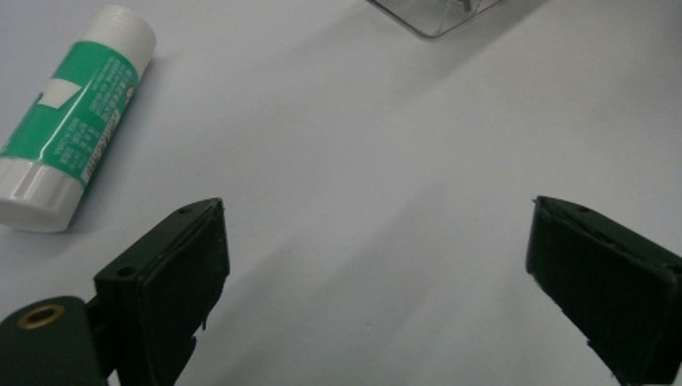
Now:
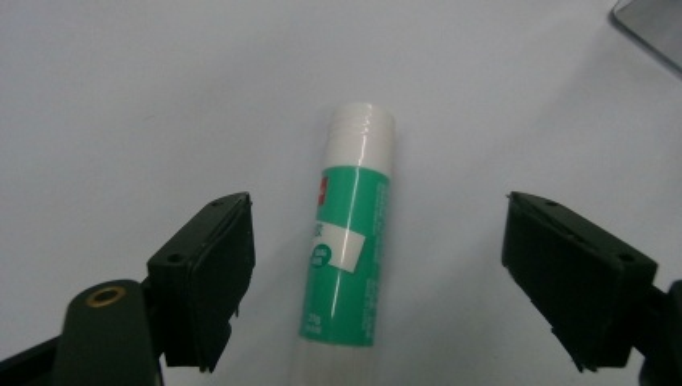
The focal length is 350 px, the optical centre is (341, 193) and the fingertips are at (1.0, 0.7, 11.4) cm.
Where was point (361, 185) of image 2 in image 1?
[91, 54]
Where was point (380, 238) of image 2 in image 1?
[103, 98]
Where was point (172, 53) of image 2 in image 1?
out of view
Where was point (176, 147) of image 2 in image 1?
out of view
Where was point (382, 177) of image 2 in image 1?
[118, 55]
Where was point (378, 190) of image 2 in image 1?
[110, 61]
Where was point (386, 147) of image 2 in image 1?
[133, 40]
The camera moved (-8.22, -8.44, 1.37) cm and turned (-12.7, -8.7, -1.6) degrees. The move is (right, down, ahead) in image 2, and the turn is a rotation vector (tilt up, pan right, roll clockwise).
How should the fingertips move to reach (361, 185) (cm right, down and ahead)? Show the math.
Same point in image 1: (91, 54)
Lens distortion: small
Without the rotation = (91, 54) rotated by (12.7, 8.7, 1.6) degrees = (145, -34)
Shift in y = -34 - 185 = -219 px
Pixels from centre = -34 - 193 = -227 px
Depth = (focal length * move down - pixels from centre * move ahead) / shift = (350 * (-8.44) - (-227) * 1.37) / (-219) = (-2954 - (-310.99)) / (-219) = -2643.01 / (-219) = 12.1 cm
Right of the camera = (x - centre x) * depth / focal length = (361 - 341) * 12.1 / 350 = 0.7 cm
Down from the camera = (y - centre y) * depth / focal length = (185 - 193) * 12.1 / 350 = -0.3 cm
Offset = (right, down, depth) - fingertips = (0.7, -0.3, 12.1) - (1.0, 0.7, 11.4) = (-0.3, -1.0, 0.7) cm
Between the fingers? maybe
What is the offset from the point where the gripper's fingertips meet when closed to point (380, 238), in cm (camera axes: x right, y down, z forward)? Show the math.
Same point in image 1: (103, 98)
Lens distortion: small
Without the rotation = (103, 98) rotated by (12.7, 8.7, 1.6) degrees = (161, 15)
Shift in y = 15 - 238 = -223 px
Pixels from centre = 15 - 193 = -178 px
Depth = (focal length * move down - pixels from centre * move ahead) / shift = (350 * (-8.44) - (-178) * 1.37) / (-223) = (-2954 - (-243.86)) / (-223) = -2710.14 / (-223) = 12.2 cm
Right of the camera = (x - centre x) * depth / focal length = (380 - 341) * 12.2 / 350 = 1.4 cm
Down from the camera = (y - centre y) * depth / focal length = (238 - 193) * 12.2 / 350 = 1.6 cm
Offset = (right, down, depth) - fingertips = (1.4, 1.6, 12.2) - (1.0, 0.7, 11.4) = (0.4, 0.9, 0.8) cm
Between the fingers? maybe
